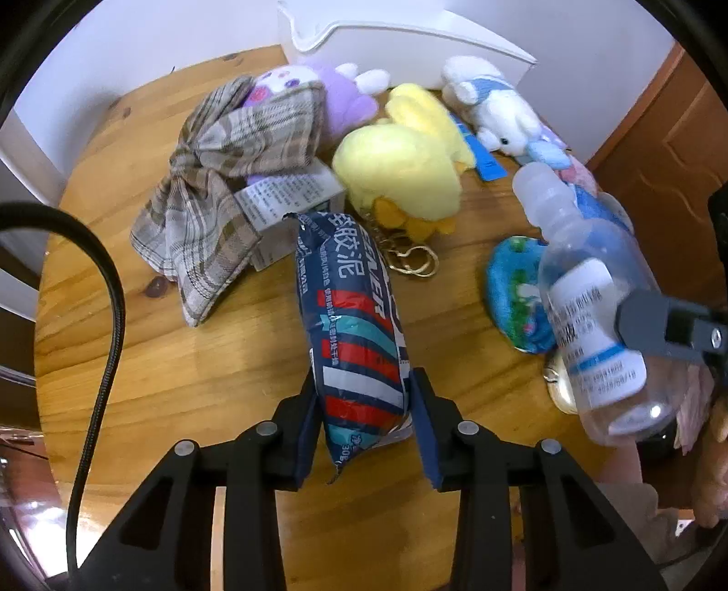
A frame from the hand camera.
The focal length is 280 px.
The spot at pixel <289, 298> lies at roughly 15.7cm from the camera.
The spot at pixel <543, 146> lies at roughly 19.4cm from the camera.
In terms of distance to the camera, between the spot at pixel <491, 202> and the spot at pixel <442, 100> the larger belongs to the spot at pixel <442, 100>.
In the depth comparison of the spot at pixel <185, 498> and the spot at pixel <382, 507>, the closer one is the spot at pixel <185, 498>.
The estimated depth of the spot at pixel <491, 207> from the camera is 20.6cm.
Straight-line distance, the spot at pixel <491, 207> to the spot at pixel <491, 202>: 0.6cm.
